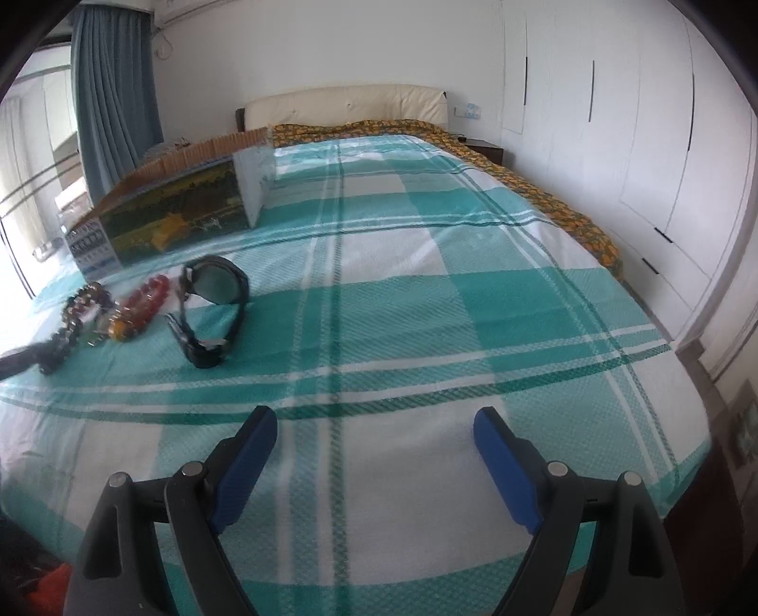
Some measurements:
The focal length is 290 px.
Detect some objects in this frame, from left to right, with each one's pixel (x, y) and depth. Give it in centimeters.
- red bead bracelet: [133, 315]; 17.0 cm
- cardboard box: [205, 191]; 22.7 cm
- cream headboard: [338, 105]; 176.3 cm
- dark nightstand: [495, 153]; 204.4 cm

